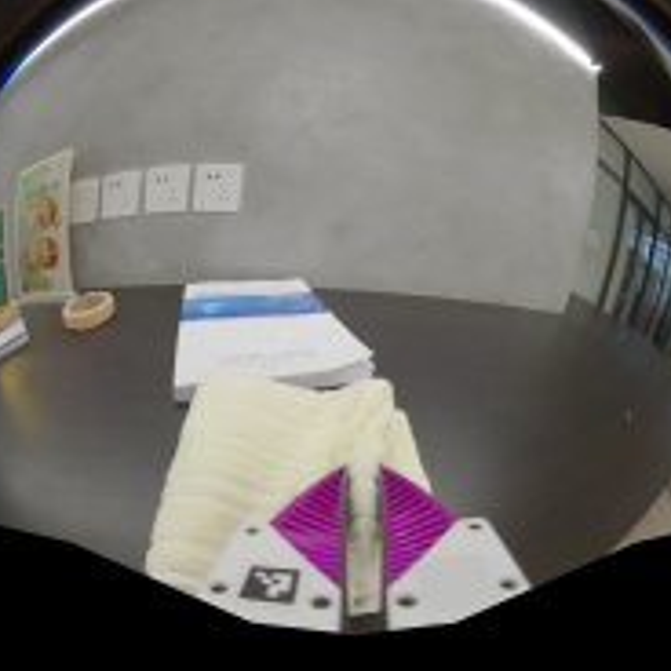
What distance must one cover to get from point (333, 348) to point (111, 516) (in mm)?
295

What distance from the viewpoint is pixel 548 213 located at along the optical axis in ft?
2.11

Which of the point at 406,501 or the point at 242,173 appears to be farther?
the point at 242,173

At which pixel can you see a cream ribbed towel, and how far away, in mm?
[282,457], 200 mm

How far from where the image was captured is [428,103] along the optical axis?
0.49m

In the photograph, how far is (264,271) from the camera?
59.1 centimetres

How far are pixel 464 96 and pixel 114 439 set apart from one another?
806 mm

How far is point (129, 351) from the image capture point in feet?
1.14

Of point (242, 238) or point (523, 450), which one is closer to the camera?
point (523, 450)

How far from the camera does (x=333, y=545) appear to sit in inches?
3.36

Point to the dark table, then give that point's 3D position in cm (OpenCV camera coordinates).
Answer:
(494, 377), at (21.6, 5.6, 39.6)

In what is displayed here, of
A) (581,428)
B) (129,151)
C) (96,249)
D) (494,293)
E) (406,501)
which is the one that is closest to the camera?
(406,501)

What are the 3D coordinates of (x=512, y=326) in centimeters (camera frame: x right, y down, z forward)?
(36.9, -2.2, 59.6)

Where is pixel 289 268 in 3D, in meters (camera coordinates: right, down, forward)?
(-0.088, -0.129, 0.598)

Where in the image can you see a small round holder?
[89, 308]

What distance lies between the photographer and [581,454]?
0.26m

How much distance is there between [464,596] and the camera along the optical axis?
55mm

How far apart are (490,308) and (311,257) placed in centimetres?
42.5

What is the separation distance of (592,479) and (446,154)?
617 mm

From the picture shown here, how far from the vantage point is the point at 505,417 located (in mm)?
318
